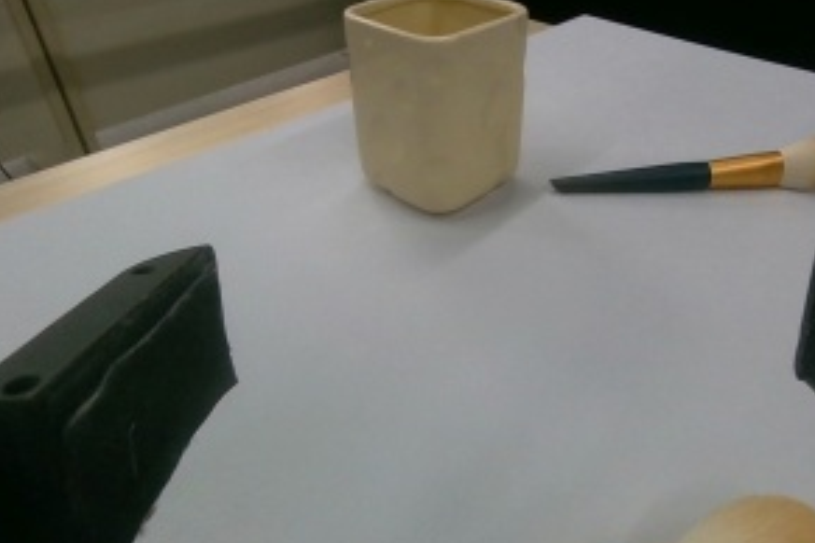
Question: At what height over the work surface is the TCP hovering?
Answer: The drop is 13.3 cm.

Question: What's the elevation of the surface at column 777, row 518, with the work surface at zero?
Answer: It's 3.7 cm up.

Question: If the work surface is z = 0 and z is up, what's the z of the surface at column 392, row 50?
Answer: It's 9.9 cm up.

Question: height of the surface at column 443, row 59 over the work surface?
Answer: It's 9.8 cm up.

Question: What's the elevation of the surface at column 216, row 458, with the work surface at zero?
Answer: It's 0.0 cm up.

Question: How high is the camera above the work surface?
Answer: It's 20.3 cm up.

